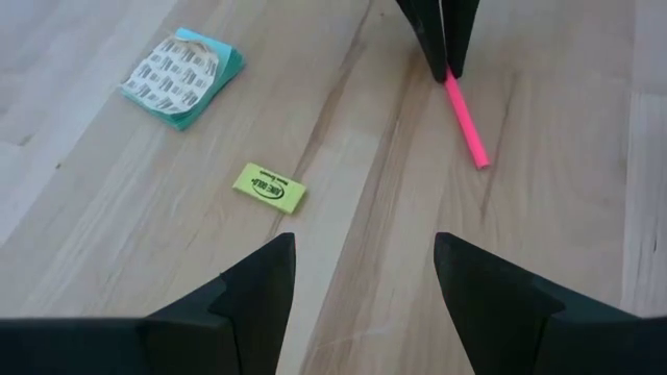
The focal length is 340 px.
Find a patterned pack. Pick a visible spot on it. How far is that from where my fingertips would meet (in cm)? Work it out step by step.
Where the fingertips would meet: at (367, 249), depth ≈ 11.0 cm
Patterned pack: at (182, 76), depth ≈ 26.5 cm
Ahead = object depth − fingertip depth = 26.5 − 11.0 = 15.5 cm
Right of the fingertips ≈ -13.1 cm
Down from the fingertips ≈ -10.9 cm
Distance = √(ahead² + right² + down²) = √(15.5² + (-13.1)² + (-10.9)²) = 23.0 cm
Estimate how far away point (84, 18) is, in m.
0.339
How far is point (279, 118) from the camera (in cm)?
24.6
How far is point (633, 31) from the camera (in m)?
0.224
